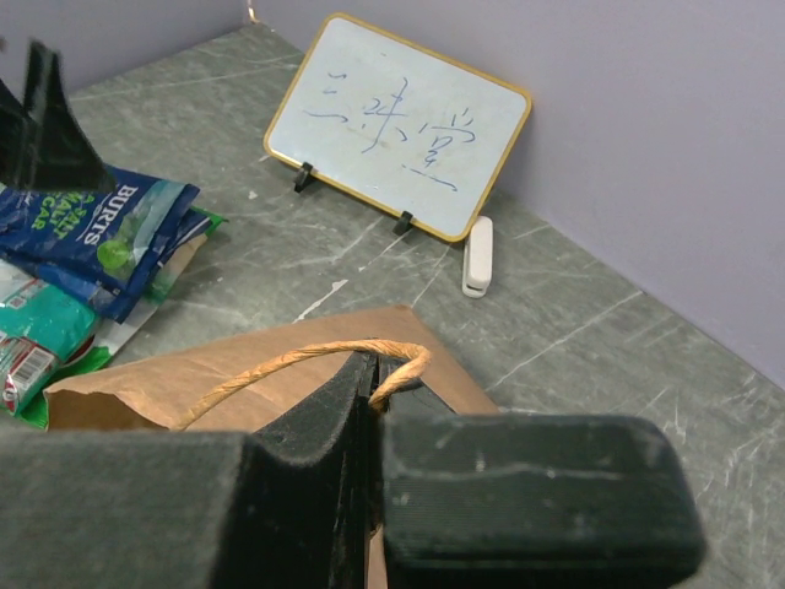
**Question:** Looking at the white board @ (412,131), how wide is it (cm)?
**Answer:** Approximately 20.9 cm.

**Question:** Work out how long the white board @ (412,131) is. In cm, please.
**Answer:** Maybe 29.8 cm.

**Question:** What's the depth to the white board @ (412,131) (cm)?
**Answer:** Around 61.5 cm.

